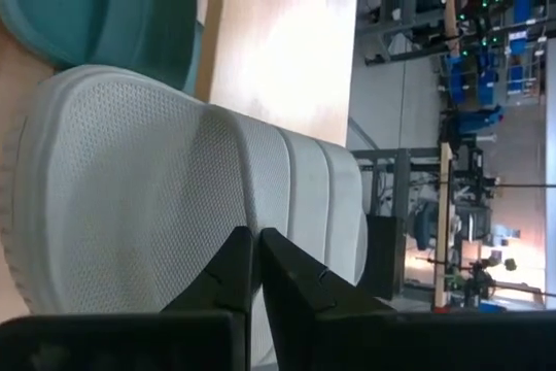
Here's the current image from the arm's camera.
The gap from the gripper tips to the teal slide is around 203 mm.
